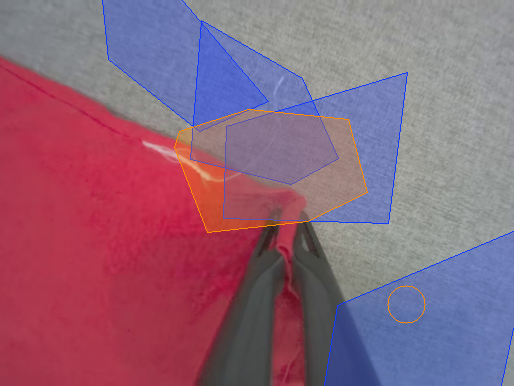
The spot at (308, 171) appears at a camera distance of 9.8 centimetres.
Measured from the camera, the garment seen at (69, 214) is 10.2 centimetres away.
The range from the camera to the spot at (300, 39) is 9.7 centimetres.
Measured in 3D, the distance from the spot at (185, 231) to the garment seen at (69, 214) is 4.4 centimetres.
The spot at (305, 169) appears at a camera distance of 9.8 centimetres.
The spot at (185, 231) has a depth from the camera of 10.0 centimetres.
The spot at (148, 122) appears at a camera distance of 10.0 centimetres.
